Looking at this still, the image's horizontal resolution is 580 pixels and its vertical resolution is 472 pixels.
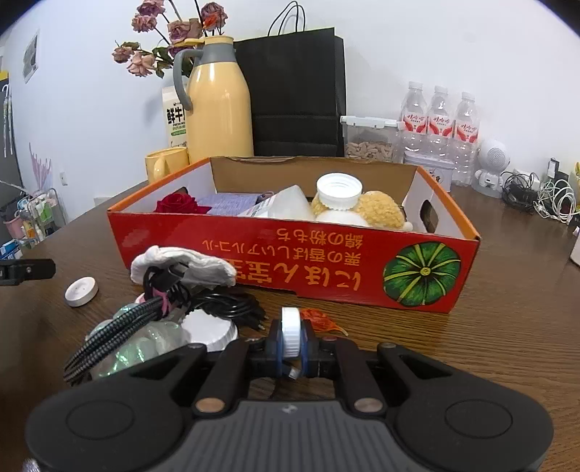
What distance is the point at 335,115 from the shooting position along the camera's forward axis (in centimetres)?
49.3

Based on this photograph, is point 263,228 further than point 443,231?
No

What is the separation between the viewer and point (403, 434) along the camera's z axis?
0.142 ft

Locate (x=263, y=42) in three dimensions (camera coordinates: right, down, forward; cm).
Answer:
(-6.2, -49.5, 45.7)

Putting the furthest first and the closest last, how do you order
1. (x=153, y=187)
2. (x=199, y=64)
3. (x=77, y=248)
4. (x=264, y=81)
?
(x=264, y=81), (x=199, y=64), (x=77, y=248), (x=153, y=187)

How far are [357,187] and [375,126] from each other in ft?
0.997

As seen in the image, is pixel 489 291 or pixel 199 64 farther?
pixel 199 64

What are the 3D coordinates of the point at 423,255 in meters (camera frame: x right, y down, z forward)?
(0.092, -0.004, 0.172)

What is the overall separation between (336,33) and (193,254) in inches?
25.83

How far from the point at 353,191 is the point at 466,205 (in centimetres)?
32.9

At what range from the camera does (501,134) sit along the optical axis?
451 mm

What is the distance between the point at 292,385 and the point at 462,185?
604mm

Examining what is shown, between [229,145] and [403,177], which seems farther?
[229,145]

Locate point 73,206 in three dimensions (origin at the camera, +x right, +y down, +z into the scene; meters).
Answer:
(-1.339, -0.339, 1.234)

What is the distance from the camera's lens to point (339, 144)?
0.532m

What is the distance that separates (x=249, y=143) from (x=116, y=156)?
79.3 centimetres

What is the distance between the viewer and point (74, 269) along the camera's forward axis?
0.881 ft

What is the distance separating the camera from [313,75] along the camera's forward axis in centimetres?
46.1

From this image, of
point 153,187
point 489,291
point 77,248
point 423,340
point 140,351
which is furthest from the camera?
point 77,248

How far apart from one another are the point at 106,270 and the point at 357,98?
623 mm

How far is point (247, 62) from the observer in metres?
0.495

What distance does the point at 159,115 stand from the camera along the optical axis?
75.0 centimetres

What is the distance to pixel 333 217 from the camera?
23.3 cm
